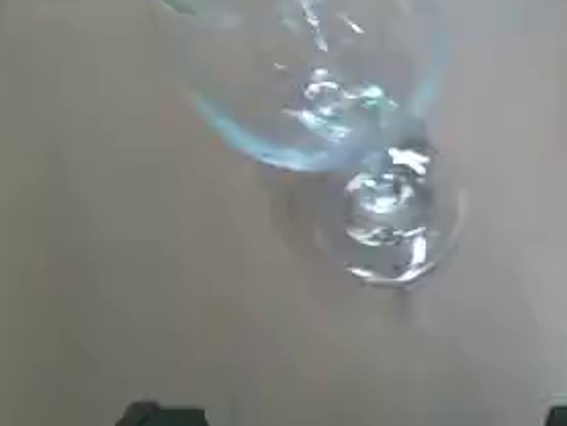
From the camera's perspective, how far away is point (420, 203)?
1.172 ft

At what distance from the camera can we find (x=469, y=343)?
0.33 metres

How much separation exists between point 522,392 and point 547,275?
5.1 cm

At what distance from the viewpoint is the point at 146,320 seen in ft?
1.23

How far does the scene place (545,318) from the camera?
1.060 feet

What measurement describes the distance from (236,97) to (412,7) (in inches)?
3.95

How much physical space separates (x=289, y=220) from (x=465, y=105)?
99 mm

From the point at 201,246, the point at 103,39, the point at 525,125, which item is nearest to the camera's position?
the point at 525,125

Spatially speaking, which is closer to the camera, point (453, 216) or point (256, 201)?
point (453, 216)

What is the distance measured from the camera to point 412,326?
339 millimetres

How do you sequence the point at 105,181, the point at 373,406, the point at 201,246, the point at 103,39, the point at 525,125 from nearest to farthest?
the point at 373,406, the point at 525,125, the point at 201,246, the point at 105,181, the point at 103,39

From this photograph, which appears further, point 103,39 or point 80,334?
point 103,39

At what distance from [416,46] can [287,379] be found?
0.563 ft

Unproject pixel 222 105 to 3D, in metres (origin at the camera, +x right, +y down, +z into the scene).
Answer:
(-0.029, -0.054, 0.406)

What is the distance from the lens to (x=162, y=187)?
0.40 metres

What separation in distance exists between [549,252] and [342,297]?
0.09m

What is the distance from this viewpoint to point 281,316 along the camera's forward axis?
357 millimetres

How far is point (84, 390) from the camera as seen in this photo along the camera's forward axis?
1.217 feet

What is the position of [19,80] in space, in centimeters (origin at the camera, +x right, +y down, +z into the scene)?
(-13.6, -7.0, 44.6)

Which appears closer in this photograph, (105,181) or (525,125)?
(525,125)

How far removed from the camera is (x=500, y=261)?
337mm

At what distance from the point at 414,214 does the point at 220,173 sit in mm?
98

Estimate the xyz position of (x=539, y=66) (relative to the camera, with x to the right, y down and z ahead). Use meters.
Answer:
(0.123, -0.071, 0.365)
